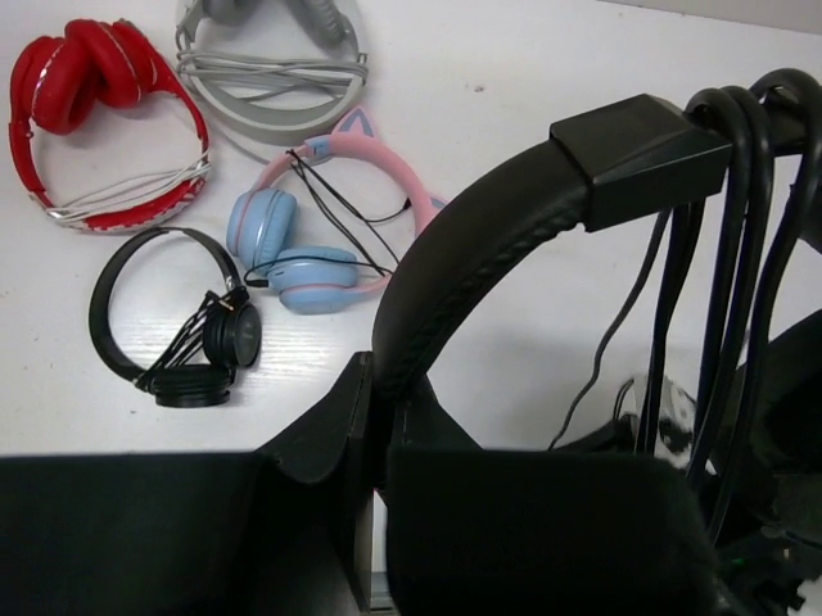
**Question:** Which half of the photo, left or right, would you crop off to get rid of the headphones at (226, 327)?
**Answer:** left

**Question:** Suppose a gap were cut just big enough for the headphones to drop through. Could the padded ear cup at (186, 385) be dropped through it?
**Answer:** yes

